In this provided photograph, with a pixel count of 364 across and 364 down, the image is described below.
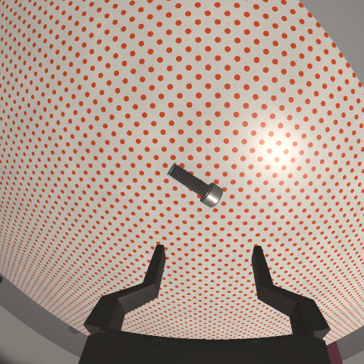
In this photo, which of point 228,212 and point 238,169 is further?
point 228,212

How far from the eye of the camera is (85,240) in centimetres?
32.4

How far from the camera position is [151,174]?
261 millimetres

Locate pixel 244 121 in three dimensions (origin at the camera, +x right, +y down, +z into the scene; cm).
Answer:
(6.3, -6.3, 22.0)

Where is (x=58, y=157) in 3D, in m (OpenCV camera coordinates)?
(-0.162, -0.032, 0.267)

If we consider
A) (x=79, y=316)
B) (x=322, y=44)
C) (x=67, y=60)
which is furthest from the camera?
(x=79, y=316)

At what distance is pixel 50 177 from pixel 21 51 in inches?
7.04

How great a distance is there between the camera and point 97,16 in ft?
0.615

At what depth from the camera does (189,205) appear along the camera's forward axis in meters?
0.272

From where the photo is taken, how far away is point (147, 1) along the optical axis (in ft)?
0.581

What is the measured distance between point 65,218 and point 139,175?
0.150 metres

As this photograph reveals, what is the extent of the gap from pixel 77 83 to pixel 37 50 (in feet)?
0.261

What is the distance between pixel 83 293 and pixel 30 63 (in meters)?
0.415

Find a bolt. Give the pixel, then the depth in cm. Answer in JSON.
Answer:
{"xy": [196, 185], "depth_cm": 23.8}

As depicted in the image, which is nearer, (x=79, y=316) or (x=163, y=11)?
(x=163, y=11)

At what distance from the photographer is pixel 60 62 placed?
0.213 metres

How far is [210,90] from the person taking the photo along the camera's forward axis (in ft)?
0.694

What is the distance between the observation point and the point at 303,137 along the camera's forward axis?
0.217 m
